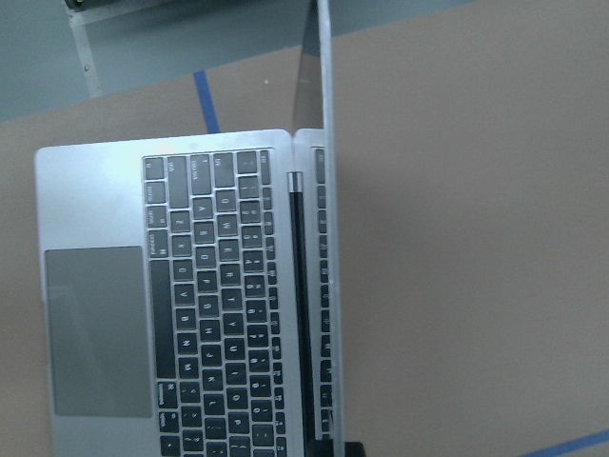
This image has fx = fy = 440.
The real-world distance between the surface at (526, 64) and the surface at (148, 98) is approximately 13.0 inches.
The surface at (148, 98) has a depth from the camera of 15.0 inches.
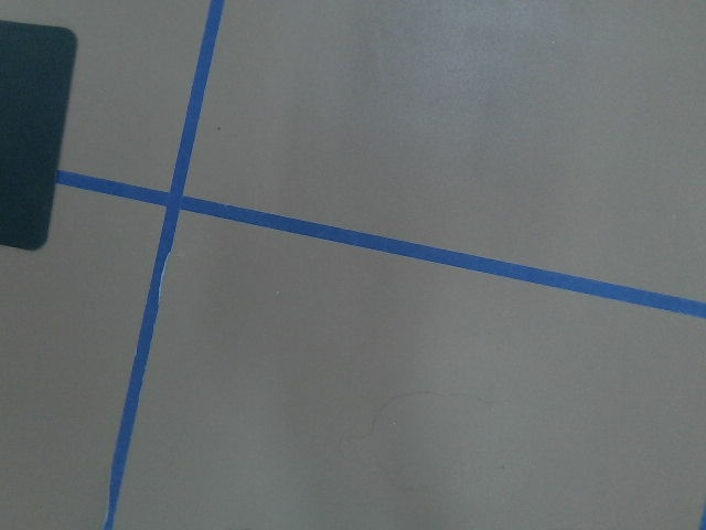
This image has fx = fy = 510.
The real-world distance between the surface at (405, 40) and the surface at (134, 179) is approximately 8.5 inches.
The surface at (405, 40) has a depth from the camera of 13.8 inches.
